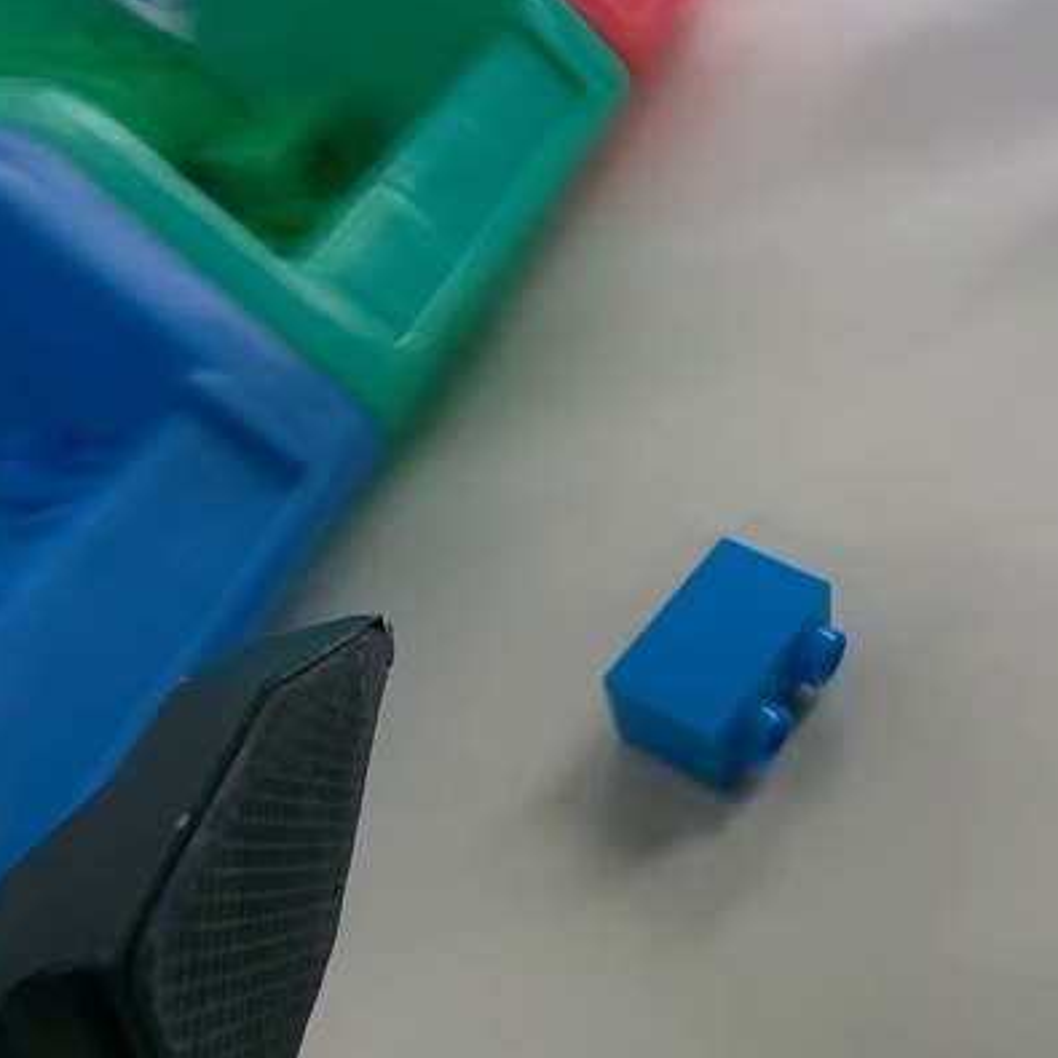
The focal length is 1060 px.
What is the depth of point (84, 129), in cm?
16.3
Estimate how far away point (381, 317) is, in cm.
17.9
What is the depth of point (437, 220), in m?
0.194
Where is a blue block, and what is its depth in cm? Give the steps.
Pixel: (727, 660)
Opposite edges: (659, 759), (796, 566)
Apparent size = √((796 - 659)² + (759 - 566)²) = 237 px
Actual size ≈ 3.4 cm
Distance from the camera = focal length × actual size / apparent size = 1060 × 3.4 / 237 = 15.2 cm
